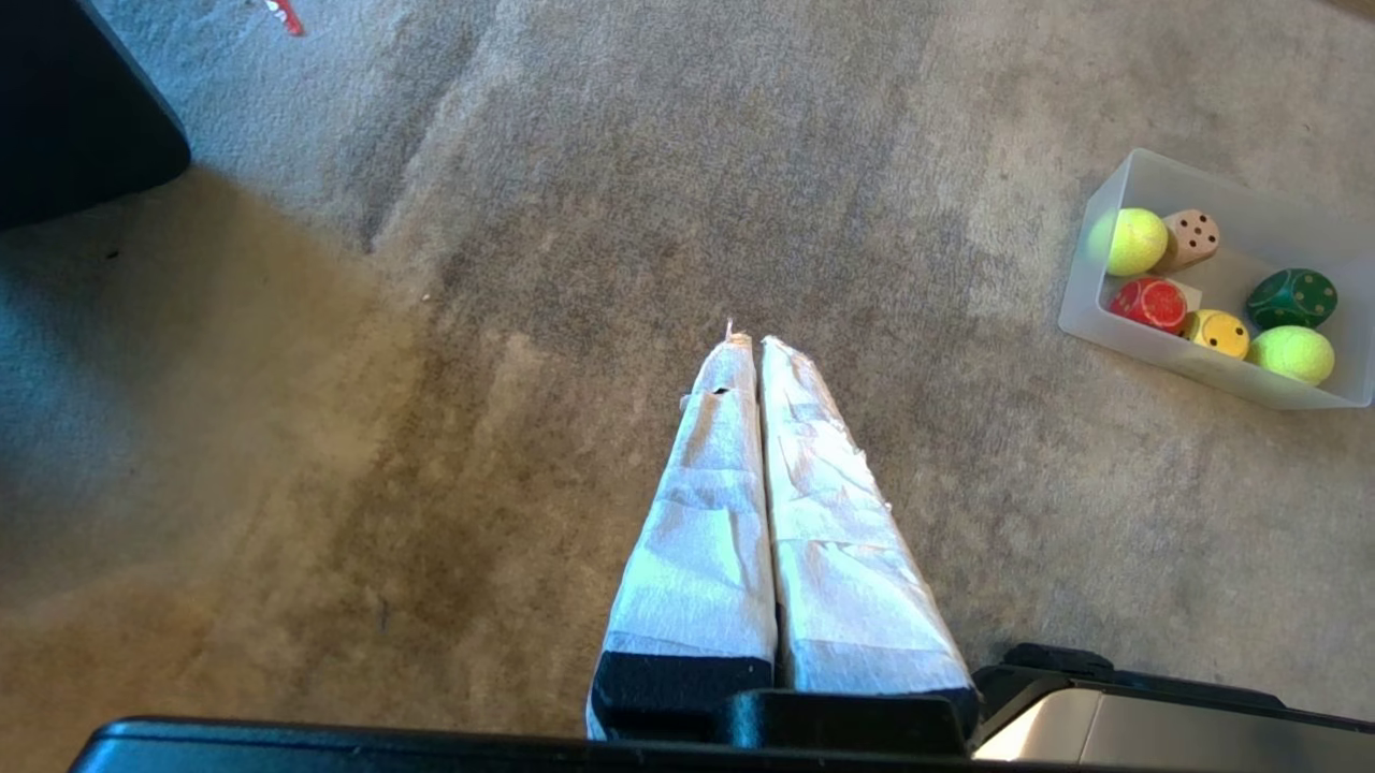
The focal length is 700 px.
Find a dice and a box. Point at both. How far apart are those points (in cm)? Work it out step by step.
Dice: pixel (1291, 299), depth ~ 66.9 cm
Box: pixel (1282, 234), depth ~ 70.4 cm
Offset in the image plane ~ 7.4 cm
Depth offset = 70.4 - 66.9 = 3.5 cm
Straight-line distance = sqrt(offset in the image plane**2 + depth offset**2) = sqrt(7.4**2 + 3.5**2) = 8.2 cm
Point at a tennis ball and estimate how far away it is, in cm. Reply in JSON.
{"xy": [1291, 350], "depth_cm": 64.9}
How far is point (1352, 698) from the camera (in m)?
0.647
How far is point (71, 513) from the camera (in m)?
0.601
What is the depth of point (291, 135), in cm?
69.0
